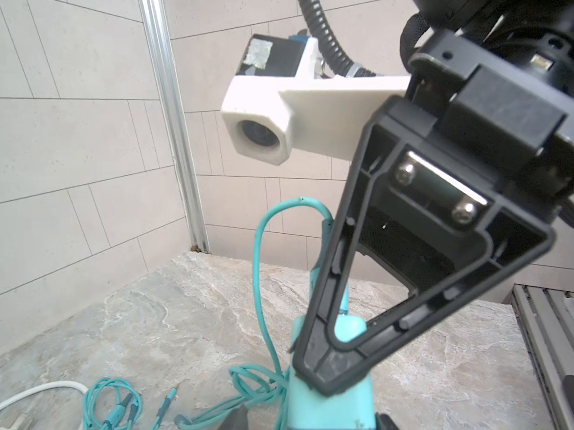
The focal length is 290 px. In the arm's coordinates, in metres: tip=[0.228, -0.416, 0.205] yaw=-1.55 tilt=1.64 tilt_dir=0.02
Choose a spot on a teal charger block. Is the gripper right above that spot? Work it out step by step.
Teal charger block: pixel (330, 424)
Spot straight below the gripper: (304, 423)
Offset right in the picture ≈ 0.009 m
Offset up in the picture ≈ -0.004 m
Picture right, in the arm's axes = (cos(yaw), sin(yaw)) = (cos(-1.55), sin(-1.55)) = (0.021, -1.000)
Picture up, in the arm's axes = (-sin(yaw), cos(yaw)) = (1.000, 0.021)
Move = offset right * picture right + offset up * picture up = 0.009 * (0.021, -1.000) + (-0.004) * (1.000, 0.021) = (-0.004, -0.009) m
Goal = tip + move = (0.228, -0.416) + (-0.004, -0.009) = (0.224, -0.425) m
Distance to move = sqrt((-0.004)^2 + (-0.009)^2) = 0.010 m
Lined up (within 0.02 m)? 0.010 < 0.02, so yes
